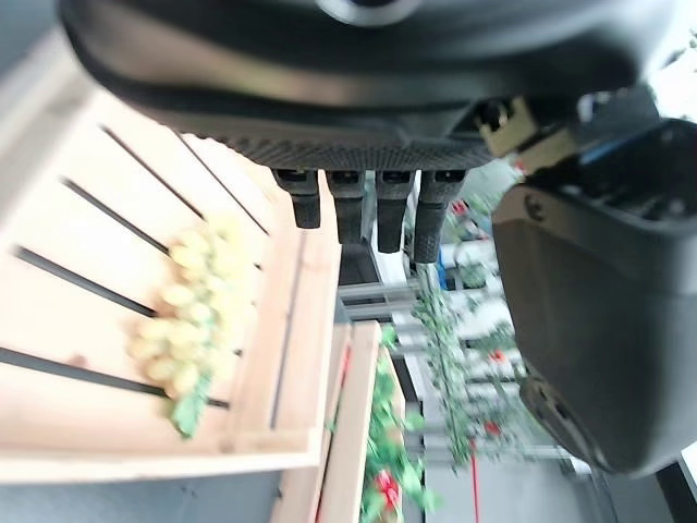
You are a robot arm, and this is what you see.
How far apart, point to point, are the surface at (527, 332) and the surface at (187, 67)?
My estimate is 87 mm.

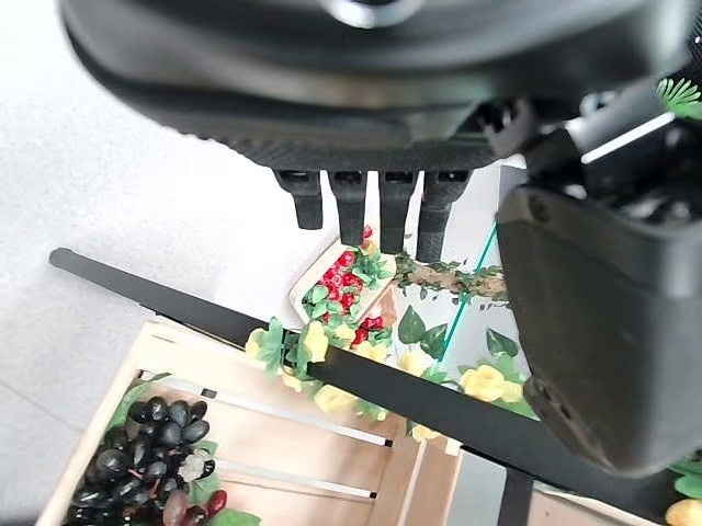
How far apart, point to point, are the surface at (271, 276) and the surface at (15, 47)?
My estimate is 610 mm.

